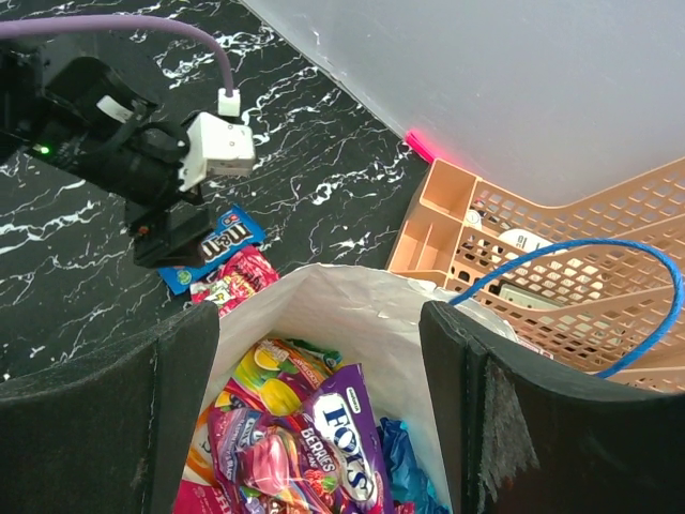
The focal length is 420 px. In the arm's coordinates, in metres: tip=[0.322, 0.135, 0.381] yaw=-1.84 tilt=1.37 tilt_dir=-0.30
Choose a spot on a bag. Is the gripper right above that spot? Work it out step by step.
Bag: pixel (355, 311)
Going straight down, the gripper lands at: (275, 412)
Gap right in the image: about 0.048 m
Gap up in the image: about 0.058 m
Image right, in the arm's axes = (cos(yaw), sin(yaw)) = (cos(-1.84), sin(-1.84)) = (-0.266, -0.964)
Image up, in the arm's axes = (-sin(yaw), cos(yaw)) = (0.964, -0.266)
Move = gap right * image right + gap up * image up = 0.048 * (-0.266, -0.964) + 0.058 * (0.964, -0.266) = (0.043, -0.062) m
Target = tip + move = (0.322, 0.135) + (0.043, -0.062) = (0.365, 0.073) m
Length of the move = sqrt(0.043^2 + (-0.062)^2) = 0.075 m
Lined up (within 0.02 m)? 0.075 >= 0.02, so no
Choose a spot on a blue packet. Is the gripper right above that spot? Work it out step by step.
Blue packet: pixel (239, 230)
Going straight down, the gripper lands at: (275, 412)
Gap right in the image: about -0.055 m
Gap up in the image: about 0.234 m
Image right, in the arm's axes = (cos(yaw), sin(yaw)) = (cos(-1.84), sin(-1.84)) = (-0.266, -0.964)
Image up, in the arm's axes = (-sin(yaw), cos(yaw)) = (0.964, -0.266)
Move = gap right * image right + gap up * image up = -0.055 * (-0.266, -0.964) + 0.234 * (0.964, -0.266) = (0.240, -0.009) m
Target = tip + move = (0.322, 0.135) + (0.240, -0.009) = (0.562, 0.126) m
Length of the move = sqrt(0.240^2 + (-0.009)^2) = 0.240 m
Lined up (within 0.02 m)? 0.240 >= 0.02, so no
